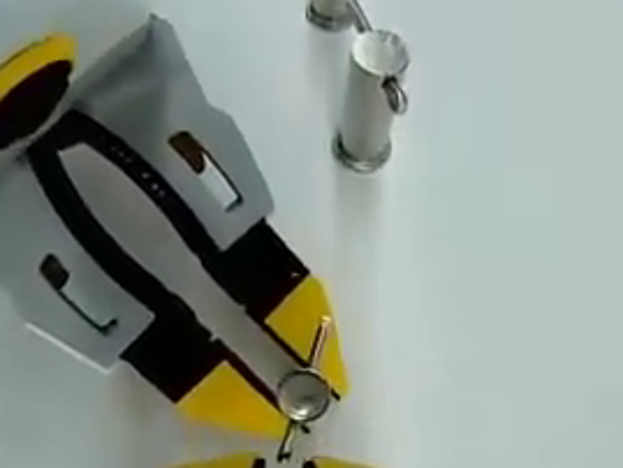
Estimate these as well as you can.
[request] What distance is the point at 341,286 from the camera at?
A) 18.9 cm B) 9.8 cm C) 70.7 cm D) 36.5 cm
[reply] A
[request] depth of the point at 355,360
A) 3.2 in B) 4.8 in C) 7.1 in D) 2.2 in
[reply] C
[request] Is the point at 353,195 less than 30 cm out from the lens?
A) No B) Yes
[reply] B
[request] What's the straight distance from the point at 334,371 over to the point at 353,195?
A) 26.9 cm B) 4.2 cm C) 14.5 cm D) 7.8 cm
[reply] D
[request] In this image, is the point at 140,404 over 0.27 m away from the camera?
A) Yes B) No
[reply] B
